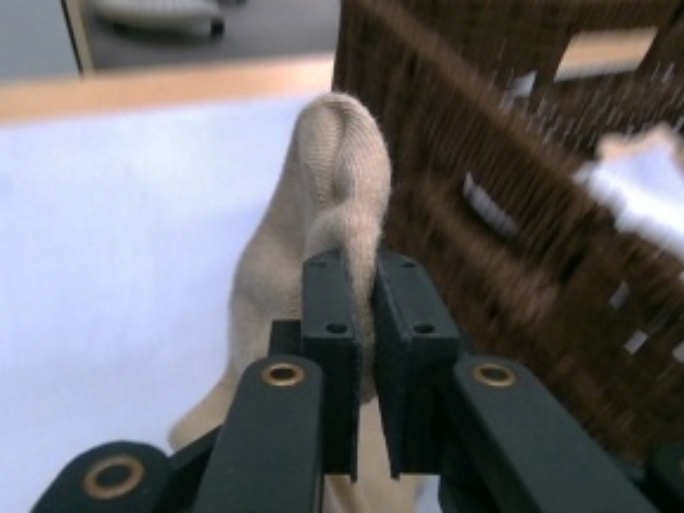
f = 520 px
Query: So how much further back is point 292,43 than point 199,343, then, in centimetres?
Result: 164.8
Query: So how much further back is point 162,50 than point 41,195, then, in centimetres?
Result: 144.2
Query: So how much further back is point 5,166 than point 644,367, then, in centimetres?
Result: 16.5
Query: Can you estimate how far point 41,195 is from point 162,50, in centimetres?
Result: 165.1
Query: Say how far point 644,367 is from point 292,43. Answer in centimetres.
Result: 194.1
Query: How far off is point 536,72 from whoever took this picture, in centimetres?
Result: 32.1
